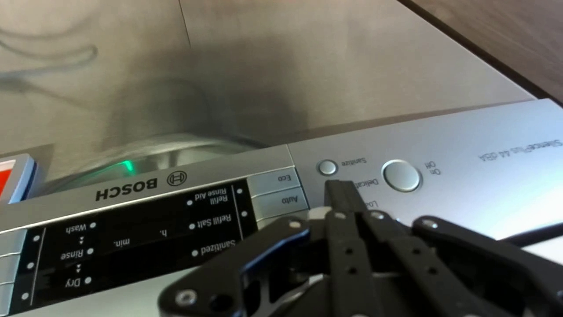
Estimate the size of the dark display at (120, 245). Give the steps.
Real size ≈ 12.0 cm
Opposite edges: (17, 272), (253, 211)
Size in pixels = √((253 - 17)² + (272 - 211)²) = 244 px
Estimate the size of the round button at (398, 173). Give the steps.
Real size ≈ 2.2 cm
Opposite edges: (385, 164), (416, 187)
Size in pixels = √((416 - 385)² + (187 - 164)²) = 39 px
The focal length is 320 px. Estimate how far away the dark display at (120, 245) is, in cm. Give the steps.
Distance from the camera = focal length × real size / size in pixels = 320 × 12.0 / 244 = 15.7 cm
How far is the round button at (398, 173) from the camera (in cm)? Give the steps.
Distance from the camera = focal length × real size / size in pixels = 320 × 2.2 / 39 = 18.1 cm
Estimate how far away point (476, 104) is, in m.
0.245
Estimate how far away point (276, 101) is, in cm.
26.6
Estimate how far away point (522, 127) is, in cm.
22.0
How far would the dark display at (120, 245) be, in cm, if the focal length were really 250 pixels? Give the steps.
Distance from the camera = focal length × real size / size in pixels = 250 × 12.0 / 244 = 12.3 cm
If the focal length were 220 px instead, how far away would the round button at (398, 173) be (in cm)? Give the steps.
Distance from the camera = focal length × real size / size in pixels = 220 × 2.2 / 39 = 12.4 cm
